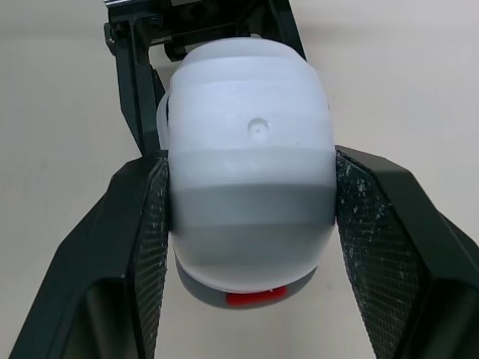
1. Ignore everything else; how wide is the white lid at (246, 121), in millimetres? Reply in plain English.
The physical width of the white lid at (246, 121) comes out to 39 mm.
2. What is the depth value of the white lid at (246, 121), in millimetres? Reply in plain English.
In this image, the depth of the white lid at (246, 121) is roughly 88 mm.
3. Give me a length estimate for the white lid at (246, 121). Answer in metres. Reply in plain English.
Along its longest axis, the white lid at (246, 121) measures 0.065 m.
